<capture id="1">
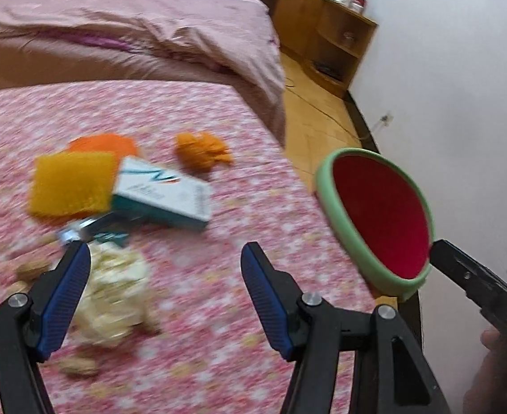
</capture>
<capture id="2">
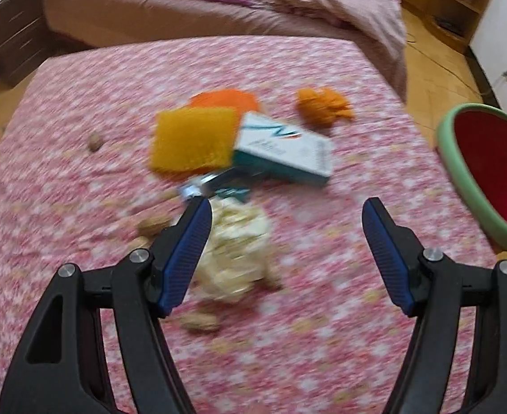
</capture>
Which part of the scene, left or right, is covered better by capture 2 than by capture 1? left
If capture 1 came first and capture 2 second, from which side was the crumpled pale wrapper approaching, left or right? left
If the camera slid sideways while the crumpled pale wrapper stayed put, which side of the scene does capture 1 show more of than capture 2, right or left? right
